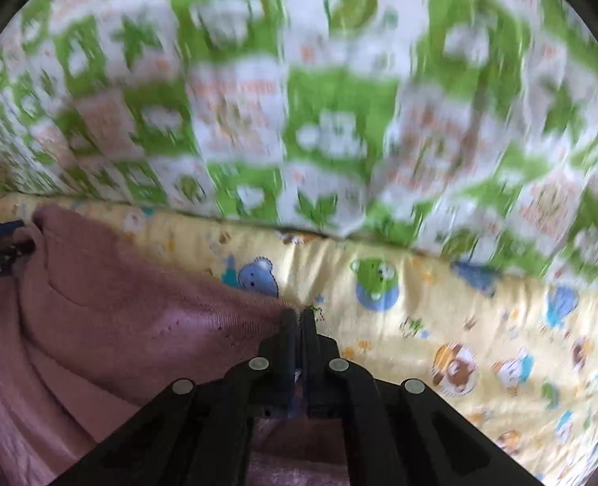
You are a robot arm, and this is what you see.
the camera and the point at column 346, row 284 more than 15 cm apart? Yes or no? No.
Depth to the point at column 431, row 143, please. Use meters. 0.078 m.
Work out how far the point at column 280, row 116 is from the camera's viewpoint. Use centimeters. 8.7 cm.
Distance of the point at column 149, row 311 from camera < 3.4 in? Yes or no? No.
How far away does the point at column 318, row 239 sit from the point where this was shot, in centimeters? 12.8 cm.
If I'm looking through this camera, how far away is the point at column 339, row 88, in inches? 2.9 in.
